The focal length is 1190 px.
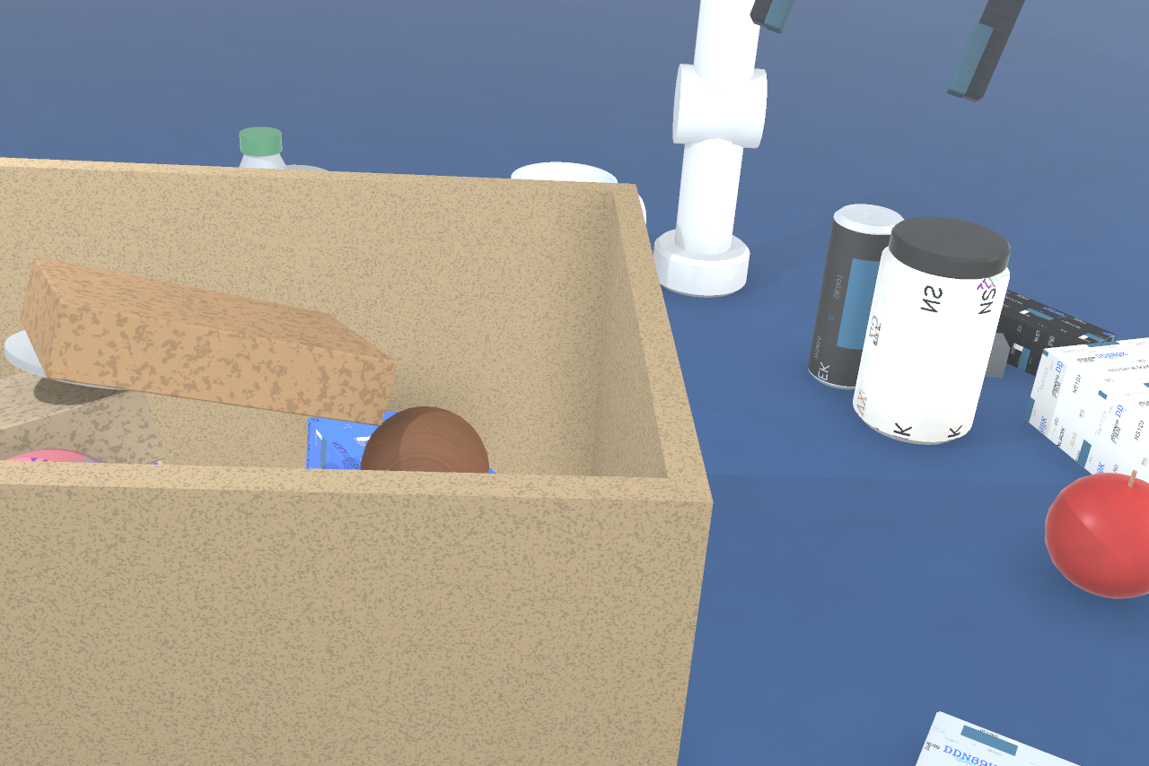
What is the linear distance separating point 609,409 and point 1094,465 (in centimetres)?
40.2

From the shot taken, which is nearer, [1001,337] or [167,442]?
[167,442]

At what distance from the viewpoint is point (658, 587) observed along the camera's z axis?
39.9 centimetres

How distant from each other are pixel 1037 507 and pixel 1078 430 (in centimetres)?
8.3

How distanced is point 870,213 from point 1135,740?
0.413 meters

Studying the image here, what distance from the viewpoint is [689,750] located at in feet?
1.913

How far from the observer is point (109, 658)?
1.327 feet

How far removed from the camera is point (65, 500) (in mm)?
373

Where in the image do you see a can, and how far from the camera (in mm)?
(848, 291), 875 mm

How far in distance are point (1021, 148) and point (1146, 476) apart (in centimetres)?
82.6

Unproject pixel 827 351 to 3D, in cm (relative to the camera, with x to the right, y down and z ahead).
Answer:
(19.2, -2.4, 90.5)

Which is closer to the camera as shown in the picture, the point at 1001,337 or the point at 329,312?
the point at 329,312

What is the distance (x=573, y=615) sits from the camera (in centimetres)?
40.3

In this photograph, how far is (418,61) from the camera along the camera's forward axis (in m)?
1.704

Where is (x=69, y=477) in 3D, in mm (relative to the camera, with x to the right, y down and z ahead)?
(-158, 30, 374)

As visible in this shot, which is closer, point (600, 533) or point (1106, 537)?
point (600, 533)

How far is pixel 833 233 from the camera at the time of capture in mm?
873

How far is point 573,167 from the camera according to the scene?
1.024 m
